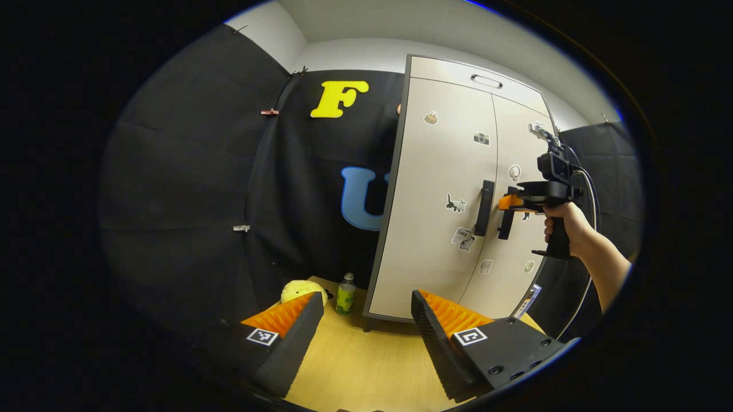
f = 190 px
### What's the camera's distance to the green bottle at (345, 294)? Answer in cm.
57 centimetres

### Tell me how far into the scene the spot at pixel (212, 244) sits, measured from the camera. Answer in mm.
582 millimetres

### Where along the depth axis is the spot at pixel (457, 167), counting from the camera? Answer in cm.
39 centimetres

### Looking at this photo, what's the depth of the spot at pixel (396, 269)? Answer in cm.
44 centimetres

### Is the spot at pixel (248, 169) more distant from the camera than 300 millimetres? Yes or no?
yes

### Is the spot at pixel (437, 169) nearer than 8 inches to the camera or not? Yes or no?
no

